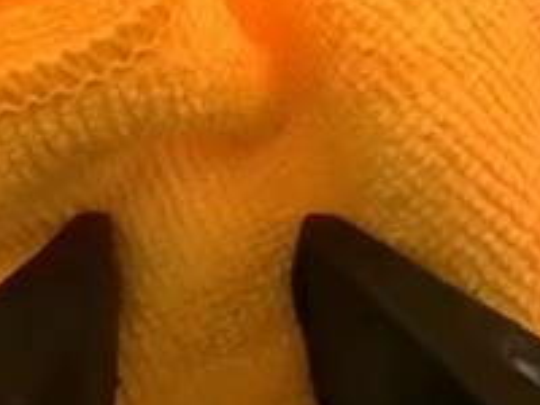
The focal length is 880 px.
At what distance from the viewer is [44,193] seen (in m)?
0.098

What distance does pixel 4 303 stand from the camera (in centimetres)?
7.9

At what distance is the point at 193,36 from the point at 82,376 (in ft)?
0.129

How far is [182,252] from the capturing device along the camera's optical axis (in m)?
0.103

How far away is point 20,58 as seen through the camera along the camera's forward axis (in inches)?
3.60

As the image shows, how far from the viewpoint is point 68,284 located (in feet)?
0.276

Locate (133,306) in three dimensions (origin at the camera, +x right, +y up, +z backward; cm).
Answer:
(-1.6, -1.2, -10.3)

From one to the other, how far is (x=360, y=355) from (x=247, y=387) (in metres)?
0.024

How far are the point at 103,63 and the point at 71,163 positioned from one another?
0.012 meters

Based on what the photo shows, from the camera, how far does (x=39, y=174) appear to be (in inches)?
3.79

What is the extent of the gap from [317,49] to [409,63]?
0.40 inches

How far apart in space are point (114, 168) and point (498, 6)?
0.154 feet

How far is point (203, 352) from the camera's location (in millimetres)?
106

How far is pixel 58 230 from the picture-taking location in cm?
10.1

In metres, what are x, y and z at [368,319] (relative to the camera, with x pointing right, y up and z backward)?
(0.009, -0.011, -0.086)

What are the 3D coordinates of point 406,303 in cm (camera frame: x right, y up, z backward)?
(1.2, -0.9, -8.4)

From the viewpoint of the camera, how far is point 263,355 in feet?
0.354

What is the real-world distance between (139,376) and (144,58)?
0.038 metres
